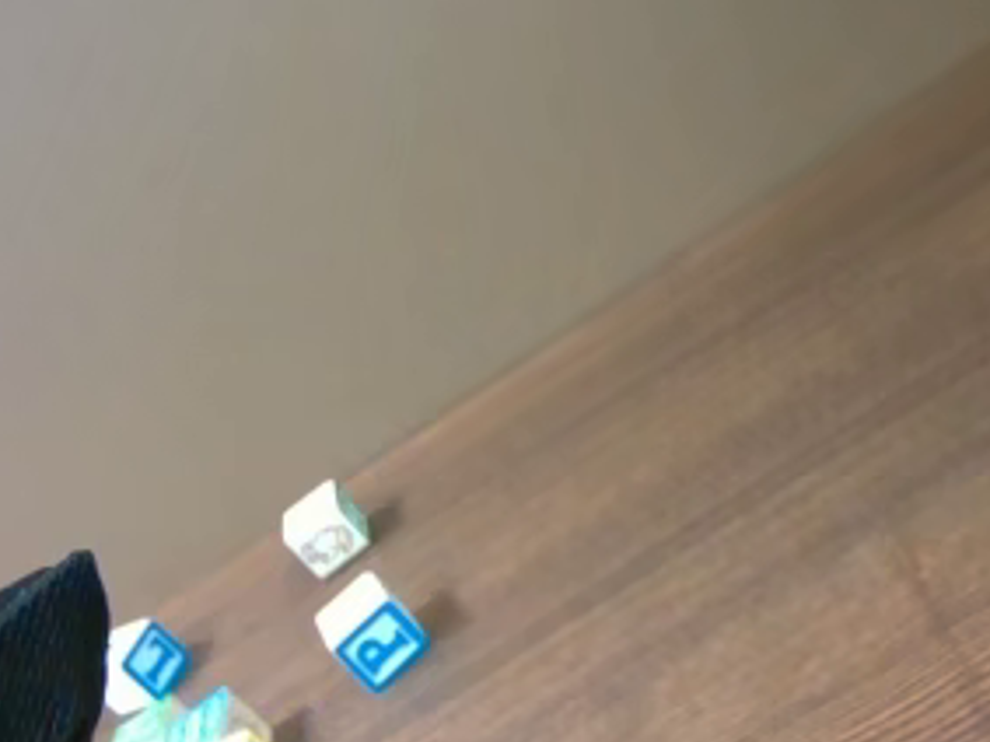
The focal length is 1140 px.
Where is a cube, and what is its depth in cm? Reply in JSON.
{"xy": [369, 631], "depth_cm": 45.1}
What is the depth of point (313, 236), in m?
0.61
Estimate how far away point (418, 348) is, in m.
0.64
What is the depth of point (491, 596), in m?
0.47
